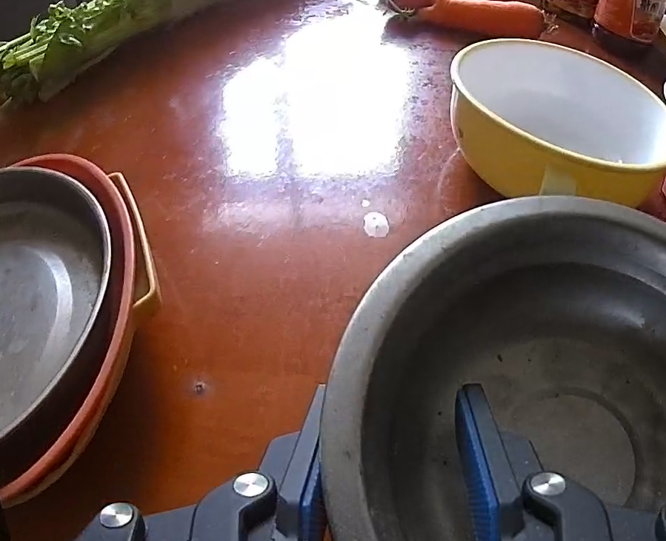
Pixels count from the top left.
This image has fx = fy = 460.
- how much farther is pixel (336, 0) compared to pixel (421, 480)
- Pixel (336, 0) is 260 millimeters farther back.
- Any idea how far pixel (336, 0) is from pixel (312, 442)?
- They're about 404 millimeters apart.
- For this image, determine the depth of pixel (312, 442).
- I'd estimate 95 millimeters.
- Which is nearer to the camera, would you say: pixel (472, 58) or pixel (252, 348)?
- That's pixel (252, 348).
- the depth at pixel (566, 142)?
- Around 217 millimeters.
